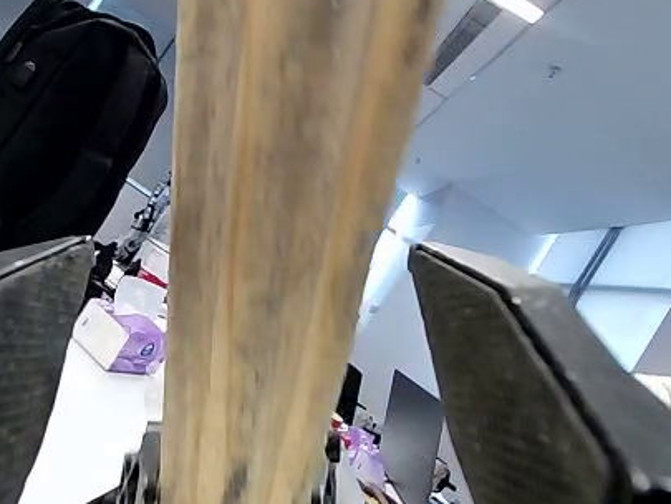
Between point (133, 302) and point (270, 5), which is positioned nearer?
point (270, 5)

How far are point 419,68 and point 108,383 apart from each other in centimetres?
64.5

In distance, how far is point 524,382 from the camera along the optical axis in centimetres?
6.8

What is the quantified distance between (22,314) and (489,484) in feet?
0.231

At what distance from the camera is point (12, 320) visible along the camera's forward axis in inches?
2.56

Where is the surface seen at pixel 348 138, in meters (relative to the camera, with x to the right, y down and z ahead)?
(0.002, -0.018, 0.081)

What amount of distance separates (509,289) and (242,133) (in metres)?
0.046

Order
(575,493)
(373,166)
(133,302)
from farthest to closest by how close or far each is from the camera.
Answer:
(133,302)
(373,166)
(575,493)

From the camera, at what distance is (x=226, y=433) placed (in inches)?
3.87

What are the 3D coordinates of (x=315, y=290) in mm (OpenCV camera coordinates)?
(-4, 7, 91)

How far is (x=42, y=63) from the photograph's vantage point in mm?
626

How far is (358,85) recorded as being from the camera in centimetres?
7.8

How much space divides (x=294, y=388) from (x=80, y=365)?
613mm

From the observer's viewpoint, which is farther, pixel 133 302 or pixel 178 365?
pixel 133 302

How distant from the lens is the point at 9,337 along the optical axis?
64 mm

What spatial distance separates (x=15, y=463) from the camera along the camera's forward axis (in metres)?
0.067

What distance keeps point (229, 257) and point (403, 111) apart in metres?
0.038

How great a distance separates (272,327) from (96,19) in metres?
0.721

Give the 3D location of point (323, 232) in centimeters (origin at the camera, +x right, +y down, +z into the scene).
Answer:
(-0.2, -0.3, 8.6)

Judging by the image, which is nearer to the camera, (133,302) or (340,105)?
(340,105)

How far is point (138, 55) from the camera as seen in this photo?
27.72 inches

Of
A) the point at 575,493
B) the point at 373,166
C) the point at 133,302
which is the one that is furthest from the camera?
the point at 133,302

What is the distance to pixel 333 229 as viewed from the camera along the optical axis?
0.086 metres
